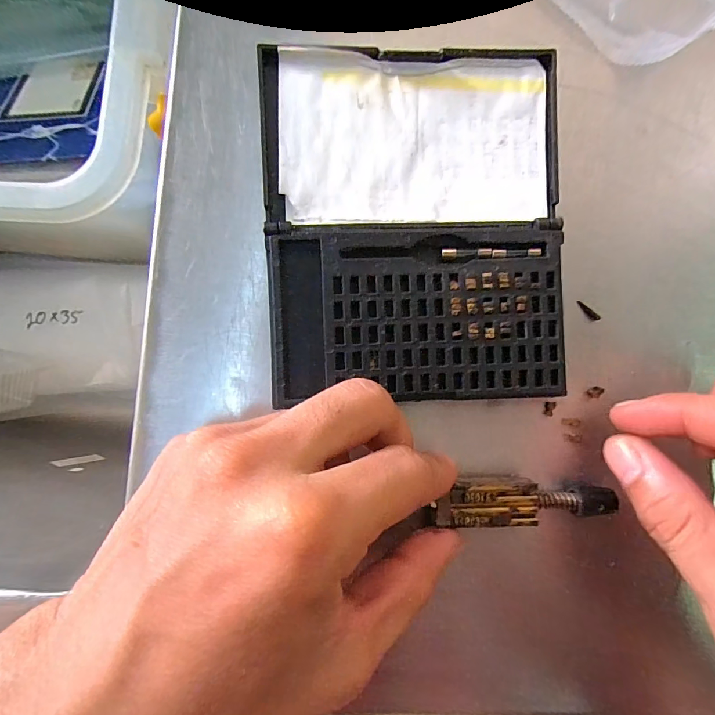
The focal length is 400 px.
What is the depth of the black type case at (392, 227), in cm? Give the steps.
Endpoints: (410, 53), (410, 402)
Actual span ≈ 13.6 cm
Span in the image = 402 - 53 = 349 px
Depth = focal length · actual span / span in the image = 400 · 13.6 / 349 = 15.6 cm
